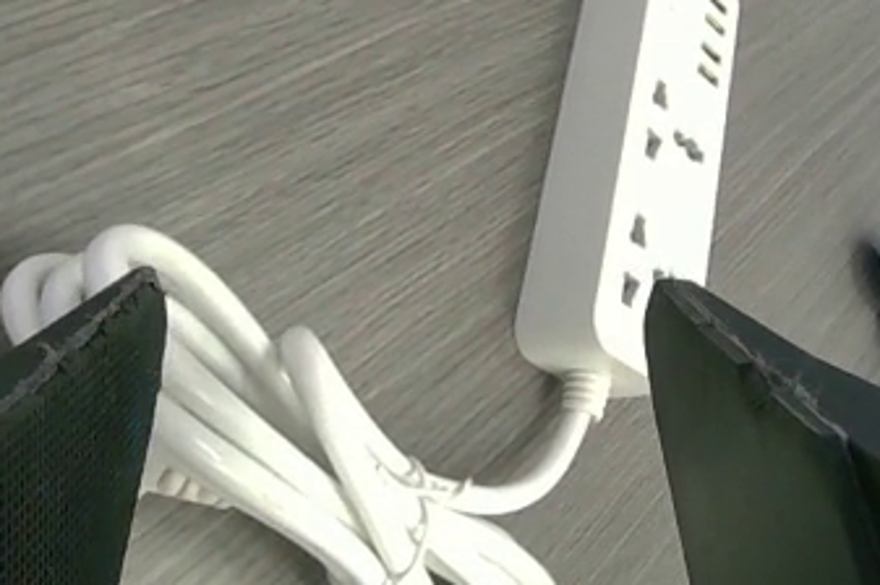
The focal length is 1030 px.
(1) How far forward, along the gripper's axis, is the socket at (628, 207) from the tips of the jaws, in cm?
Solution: 10.5 centimetres.
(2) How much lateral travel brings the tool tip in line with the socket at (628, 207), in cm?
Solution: Right 6.1 centimetres.
